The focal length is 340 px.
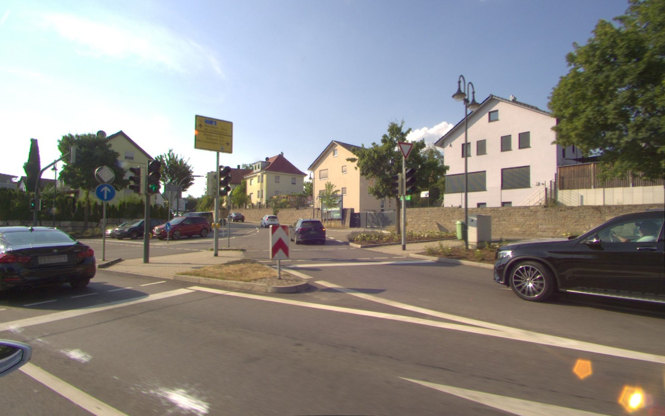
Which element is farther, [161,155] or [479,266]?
[161,155]

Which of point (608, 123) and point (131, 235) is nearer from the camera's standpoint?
point (608, 123)

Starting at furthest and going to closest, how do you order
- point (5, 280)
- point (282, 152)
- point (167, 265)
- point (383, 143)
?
point (282, 152) > point (383, 143) > point (167, 265) > point (5, 280)

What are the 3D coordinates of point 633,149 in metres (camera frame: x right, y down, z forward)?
(8.52, -1.76, 9.64)

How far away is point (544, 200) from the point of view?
27.0m

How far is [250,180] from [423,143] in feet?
183

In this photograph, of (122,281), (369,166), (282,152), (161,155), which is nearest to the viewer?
(122,281)

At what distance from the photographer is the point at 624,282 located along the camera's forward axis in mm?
5260

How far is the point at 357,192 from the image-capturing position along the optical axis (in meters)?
44.1

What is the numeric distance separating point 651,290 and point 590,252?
0.87 metres

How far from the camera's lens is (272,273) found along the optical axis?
8538 mm

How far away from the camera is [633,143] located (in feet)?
30.8

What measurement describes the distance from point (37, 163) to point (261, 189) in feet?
111

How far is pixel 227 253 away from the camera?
14.4m

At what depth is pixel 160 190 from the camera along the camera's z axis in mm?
12126

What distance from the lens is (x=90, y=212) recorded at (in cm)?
3551

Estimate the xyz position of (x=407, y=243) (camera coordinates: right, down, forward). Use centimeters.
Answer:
(386, 147, 1761)

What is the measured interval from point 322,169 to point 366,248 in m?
34.1

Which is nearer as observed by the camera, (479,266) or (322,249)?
(479,266)

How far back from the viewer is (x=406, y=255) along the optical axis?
43.5 ft

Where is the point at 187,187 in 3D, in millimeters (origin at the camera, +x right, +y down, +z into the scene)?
(-19598, -3484, 45709)

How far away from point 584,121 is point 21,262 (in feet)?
45.5

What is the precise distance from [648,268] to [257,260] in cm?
1007
